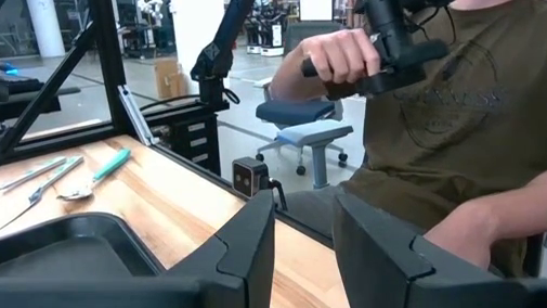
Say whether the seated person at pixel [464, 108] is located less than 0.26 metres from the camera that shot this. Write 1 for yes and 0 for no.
0
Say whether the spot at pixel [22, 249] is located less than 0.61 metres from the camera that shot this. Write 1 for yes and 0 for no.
1
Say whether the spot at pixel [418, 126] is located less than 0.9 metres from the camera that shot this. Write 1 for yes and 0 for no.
1
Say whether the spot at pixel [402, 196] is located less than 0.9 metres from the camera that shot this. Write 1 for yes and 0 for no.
1
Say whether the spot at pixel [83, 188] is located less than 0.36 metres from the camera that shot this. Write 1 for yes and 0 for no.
0
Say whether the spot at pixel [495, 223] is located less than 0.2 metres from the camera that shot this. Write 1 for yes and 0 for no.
0
